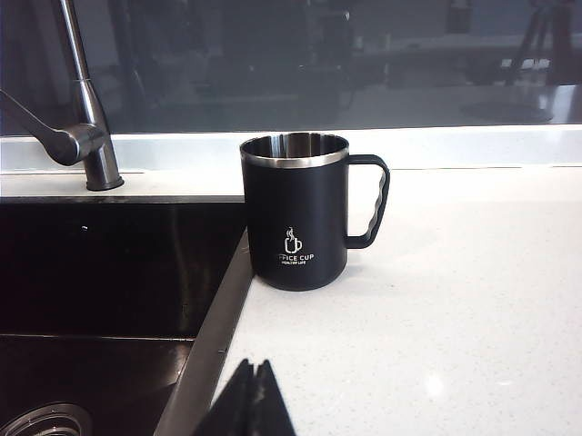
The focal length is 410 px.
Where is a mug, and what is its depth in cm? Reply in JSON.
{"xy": [296, 211], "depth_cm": 29.6}
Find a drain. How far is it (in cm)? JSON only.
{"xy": [45, 421], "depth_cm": 46.3}
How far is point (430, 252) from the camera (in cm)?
37.7
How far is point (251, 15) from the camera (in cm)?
55.1
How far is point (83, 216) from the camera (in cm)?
51.7
